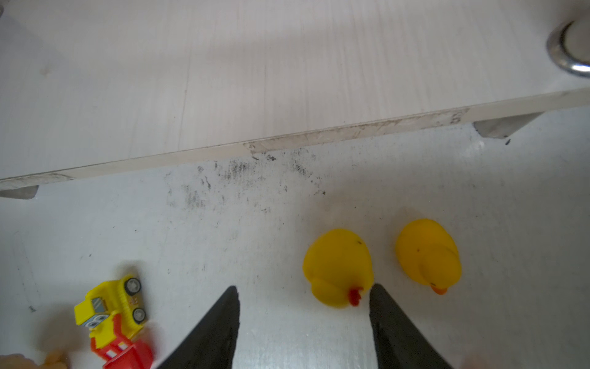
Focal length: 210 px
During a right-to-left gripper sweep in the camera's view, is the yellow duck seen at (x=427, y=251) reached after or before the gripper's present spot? Before.
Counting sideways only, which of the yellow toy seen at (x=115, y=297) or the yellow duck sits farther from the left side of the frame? The yellow duck.
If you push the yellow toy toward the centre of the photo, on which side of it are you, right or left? Left.
